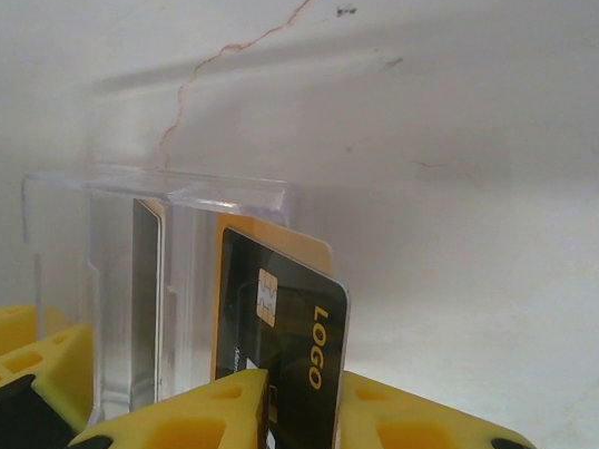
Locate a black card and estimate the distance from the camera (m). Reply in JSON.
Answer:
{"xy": [287, 339], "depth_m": 0.089}

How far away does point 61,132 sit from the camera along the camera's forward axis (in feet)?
0.624

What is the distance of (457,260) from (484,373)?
3.9 centimetres

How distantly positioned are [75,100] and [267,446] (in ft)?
0.534

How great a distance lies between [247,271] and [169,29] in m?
0.113

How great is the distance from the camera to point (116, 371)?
0.637 feet

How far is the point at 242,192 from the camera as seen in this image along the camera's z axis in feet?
0.535

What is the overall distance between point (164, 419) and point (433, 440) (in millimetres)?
44

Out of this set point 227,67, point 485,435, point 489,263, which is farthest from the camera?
point 227,67

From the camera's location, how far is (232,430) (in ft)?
0.215

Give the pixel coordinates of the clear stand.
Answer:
(96, 267)

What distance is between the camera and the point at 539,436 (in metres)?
0.141

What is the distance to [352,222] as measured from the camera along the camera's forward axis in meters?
0.153

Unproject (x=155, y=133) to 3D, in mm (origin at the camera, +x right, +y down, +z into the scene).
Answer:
(-58, -36, 175)

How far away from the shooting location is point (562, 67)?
0.127 m

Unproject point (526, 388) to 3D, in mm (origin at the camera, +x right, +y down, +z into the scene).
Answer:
(73, 53, 140)

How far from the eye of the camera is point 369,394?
0.079 metres

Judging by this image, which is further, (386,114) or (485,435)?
(386,114)

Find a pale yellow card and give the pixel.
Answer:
(280,237)

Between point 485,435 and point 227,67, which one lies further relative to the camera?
point 227,67
